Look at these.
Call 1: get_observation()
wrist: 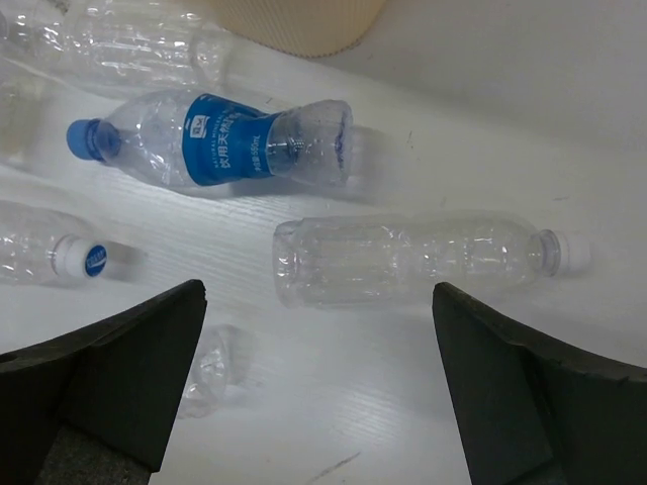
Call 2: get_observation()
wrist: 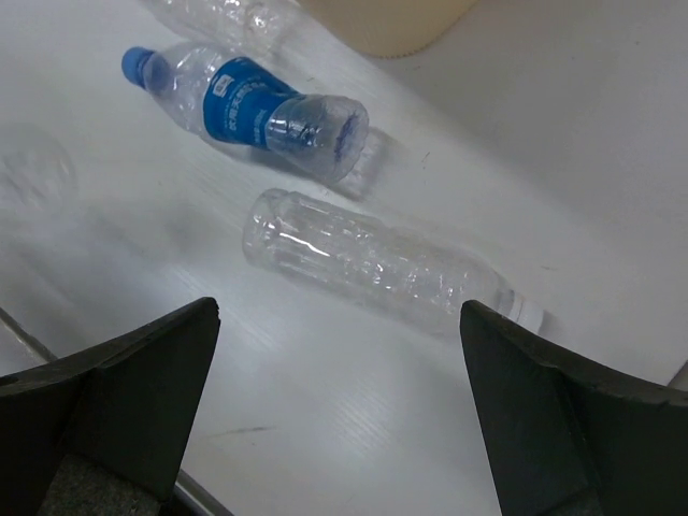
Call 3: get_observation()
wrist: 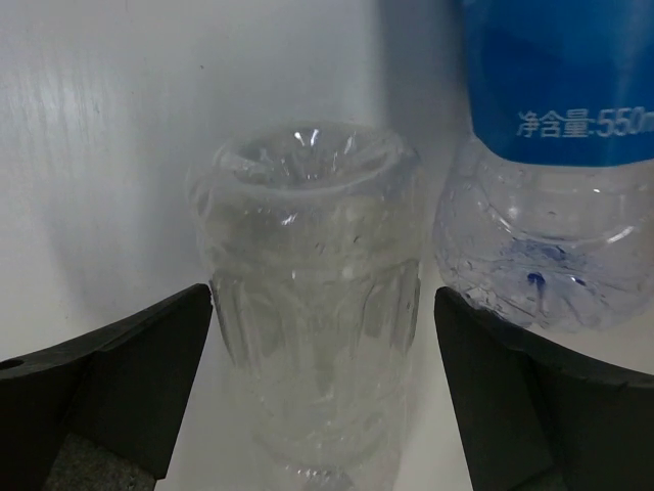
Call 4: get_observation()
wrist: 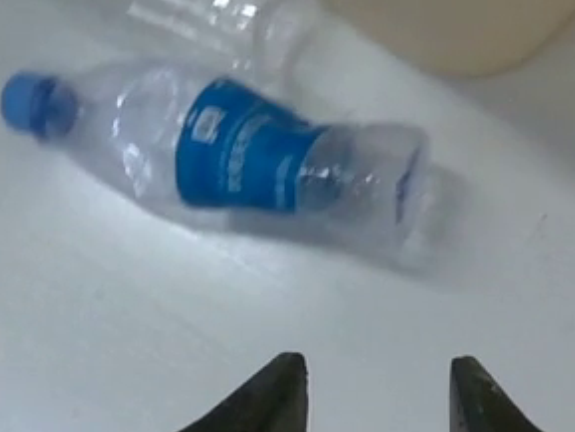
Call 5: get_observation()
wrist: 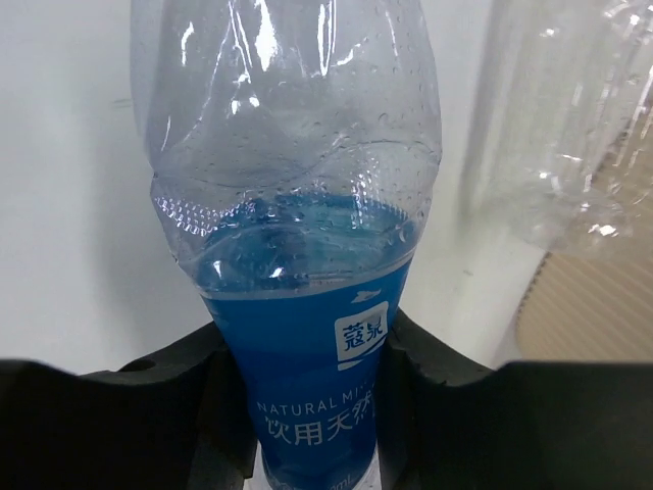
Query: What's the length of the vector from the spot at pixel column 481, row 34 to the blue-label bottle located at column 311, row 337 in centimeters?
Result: 12.1
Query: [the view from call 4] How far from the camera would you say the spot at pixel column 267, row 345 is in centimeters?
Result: 40.5
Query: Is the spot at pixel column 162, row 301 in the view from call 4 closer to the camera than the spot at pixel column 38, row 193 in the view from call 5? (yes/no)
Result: no
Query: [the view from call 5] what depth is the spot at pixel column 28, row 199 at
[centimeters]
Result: 12.9
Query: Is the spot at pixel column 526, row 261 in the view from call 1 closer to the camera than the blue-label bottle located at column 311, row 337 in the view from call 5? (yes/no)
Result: no
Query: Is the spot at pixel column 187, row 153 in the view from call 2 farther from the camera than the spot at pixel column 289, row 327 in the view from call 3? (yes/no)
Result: yes
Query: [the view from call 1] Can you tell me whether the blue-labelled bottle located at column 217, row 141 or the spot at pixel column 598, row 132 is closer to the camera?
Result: blue-labelled bottle located at column 217, row 141
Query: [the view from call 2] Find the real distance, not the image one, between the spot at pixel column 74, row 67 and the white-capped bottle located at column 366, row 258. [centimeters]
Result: 33.2
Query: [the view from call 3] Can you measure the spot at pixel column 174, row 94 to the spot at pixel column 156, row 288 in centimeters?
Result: 7.7
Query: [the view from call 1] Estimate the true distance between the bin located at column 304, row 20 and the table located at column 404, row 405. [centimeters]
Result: 28.7
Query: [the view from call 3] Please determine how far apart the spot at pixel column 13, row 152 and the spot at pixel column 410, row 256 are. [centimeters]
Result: 14.2
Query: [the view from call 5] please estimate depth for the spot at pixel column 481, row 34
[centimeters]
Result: 13.8
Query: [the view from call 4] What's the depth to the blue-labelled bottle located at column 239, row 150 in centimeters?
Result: 35.5
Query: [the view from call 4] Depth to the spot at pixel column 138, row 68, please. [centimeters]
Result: 43.9
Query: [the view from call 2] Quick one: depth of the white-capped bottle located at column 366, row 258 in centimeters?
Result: 33.6
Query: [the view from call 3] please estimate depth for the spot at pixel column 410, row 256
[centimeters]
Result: 16.3
